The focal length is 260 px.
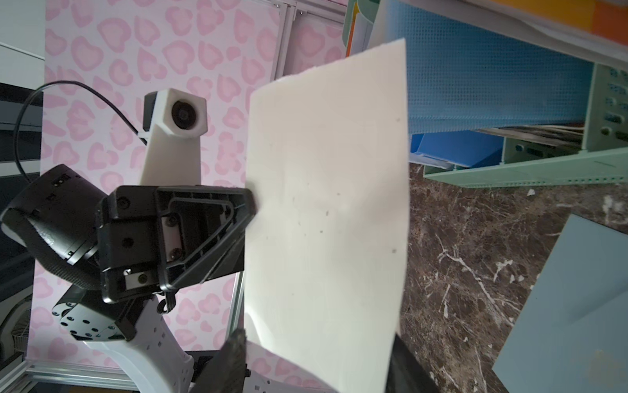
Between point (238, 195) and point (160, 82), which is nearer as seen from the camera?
point (238, 195)

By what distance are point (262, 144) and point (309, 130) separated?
0.130 feet

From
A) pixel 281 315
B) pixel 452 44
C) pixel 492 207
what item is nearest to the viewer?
pixel 281 315

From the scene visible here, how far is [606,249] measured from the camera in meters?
0.272

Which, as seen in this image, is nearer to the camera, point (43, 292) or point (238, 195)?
point (238, 195)

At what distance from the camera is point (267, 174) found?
0.140 metres

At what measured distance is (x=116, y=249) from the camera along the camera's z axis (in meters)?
0.154

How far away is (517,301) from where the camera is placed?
0.354 m

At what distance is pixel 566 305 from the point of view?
298 mm

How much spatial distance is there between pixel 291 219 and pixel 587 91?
0.998ft

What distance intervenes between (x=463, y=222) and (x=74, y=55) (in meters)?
0.938

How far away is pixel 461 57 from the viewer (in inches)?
9.42

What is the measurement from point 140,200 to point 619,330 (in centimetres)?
42.1

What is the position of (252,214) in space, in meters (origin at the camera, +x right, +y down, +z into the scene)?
(-0.035, 0.009, 0.146)

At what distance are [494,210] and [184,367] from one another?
0.515 meters

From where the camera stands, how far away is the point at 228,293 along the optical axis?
0.770 metres

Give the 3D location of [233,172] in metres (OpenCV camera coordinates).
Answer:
(-0.224, -0.063, 0.721)

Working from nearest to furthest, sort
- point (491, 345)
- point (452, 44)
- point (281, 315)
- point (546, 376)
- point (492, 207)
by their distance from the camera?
1. point (281, 315)
2. point (452, 44)
3. point (546, 376)
4. point (491, 345)
5. point (492, 207)

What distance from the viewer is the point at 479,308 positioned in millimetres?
411

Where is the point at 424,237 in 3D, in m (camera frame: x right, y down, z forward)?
(0.242, 0.082, 0.581)

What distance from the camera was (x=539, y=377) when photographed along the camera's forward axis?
12.29 inches

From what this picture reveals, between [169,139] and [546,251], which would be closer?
[169,139]

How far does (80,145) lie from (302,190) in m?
0.819
